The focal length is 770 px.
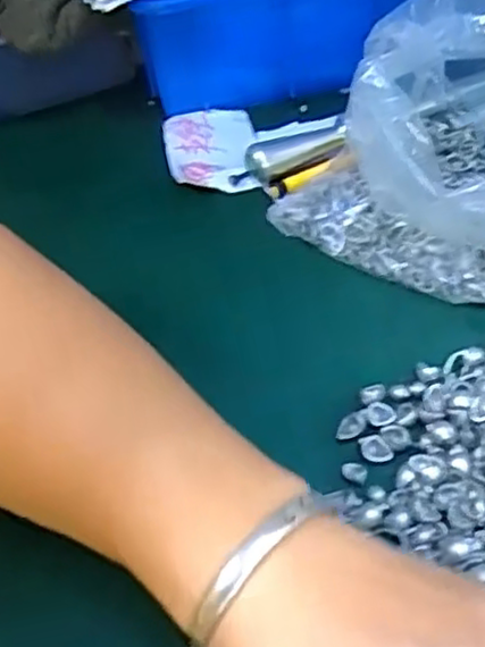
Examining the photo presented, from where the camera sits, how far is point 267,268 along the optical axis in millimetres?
403

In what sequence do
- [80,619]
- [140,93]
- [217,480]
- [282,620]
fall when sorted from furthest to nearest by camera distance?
[140,93], [80,619], [217,480], [282,620]

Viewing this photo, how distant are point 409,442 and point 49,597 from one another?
148 millimetres

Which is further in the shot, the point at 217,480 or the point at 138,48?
the point at 138,48

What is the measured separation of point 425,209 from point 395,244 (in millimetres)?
35

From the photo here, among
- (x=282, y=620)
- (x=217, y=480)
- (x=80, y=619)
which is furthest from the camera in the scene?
(x=80, y=619)

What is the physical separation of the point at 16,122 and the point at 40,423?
0.326 metres

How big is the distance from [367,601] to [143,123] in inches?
14.40

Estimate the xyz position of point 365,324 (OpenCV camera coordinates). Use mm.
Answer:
(60, 0, 369)

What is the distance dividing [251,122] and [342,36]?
7.7 cm

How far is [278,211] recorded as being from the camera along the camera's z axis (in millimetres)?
411

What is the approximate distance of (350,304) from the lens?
1.236 feet

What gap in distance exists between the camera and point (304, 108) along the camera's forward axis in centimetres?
47.1

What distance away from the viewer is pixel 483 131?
15.79 inches

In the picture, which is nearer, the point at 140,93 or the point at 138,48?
the point at 138,48

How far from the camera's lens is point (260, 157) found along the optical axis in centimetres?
42.4

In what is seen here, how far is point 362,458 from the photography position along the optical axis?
31.9 centimetres

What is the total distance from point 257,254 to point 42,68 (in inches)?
7.09

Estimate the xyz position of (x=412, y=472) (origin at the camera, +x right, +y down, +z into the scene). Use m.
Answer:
(0.069, 0.059, 0.305)

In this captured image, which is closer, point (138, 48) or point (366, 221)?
point (366, 221)

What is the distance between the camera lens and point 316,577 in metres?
0.203

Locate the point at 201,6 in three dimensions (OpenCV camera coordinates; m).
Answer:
(-0.021, -0.174, 0.421)

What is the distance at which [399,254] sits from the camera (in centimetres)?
37.8
